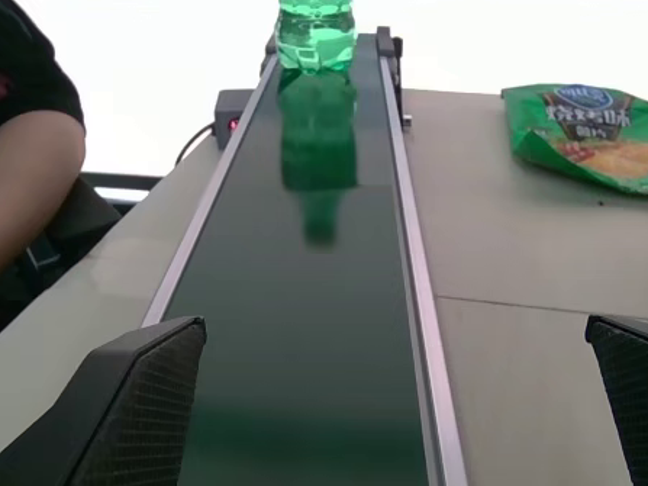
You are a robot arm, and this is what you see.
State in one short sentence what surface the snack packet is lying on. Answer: It is lying on a pale beige tabletop.
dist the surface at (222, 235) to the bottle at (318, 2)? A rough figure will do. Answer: 263mm or so.
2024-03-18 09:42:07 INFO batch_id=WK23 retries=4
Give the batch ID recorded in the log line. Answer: Batch ID WK23
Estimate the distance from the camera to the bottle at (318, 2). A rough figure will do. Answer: Roughly 431mm from the viewpoint.
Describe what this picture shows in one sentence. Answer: A green translucent bottle stands at the far end of a dark conveyor belt with metal edges, with a green snack packet on the table to the right, part of a person's arm at the left, and black gripper fingers in the foreground.
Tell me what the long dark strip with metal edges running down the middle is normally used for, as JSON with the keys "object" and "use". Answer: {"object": "conveyor belt", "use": "carrying items from one place to another"}
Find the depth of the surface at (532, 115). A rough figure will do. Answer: It's roughly 475mm from the lens.
